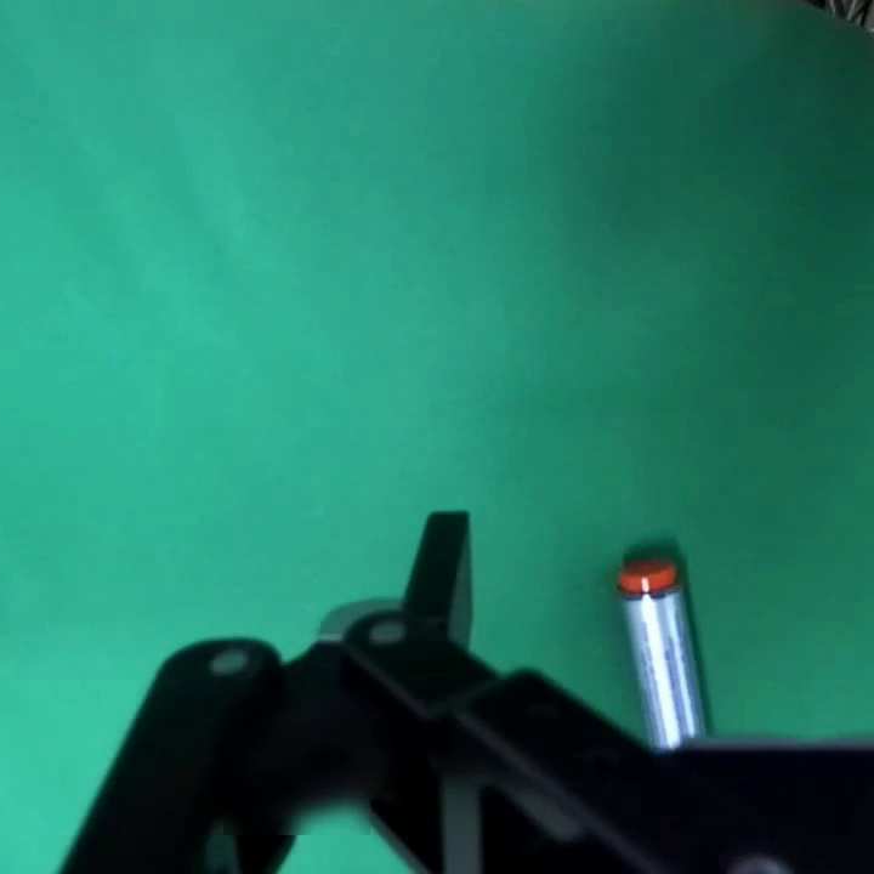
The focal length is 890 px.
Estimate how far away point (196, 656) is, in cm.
10.6
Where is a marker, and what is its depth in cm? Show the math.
Pixel: (665, 669)
Edge pixels: (632, 650), (694, 640)
Span in the image = sqrt((694 - 632)^2 + (650 - 640)^2) = 63 px
Real span ≈ 1.9 cm
Distance from the camera = focal length * real span / span in the image = 890 * 1.9 / 63 = 26.8 cm
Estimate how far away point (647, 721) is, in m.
0.271
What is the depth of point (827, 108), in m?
0.257
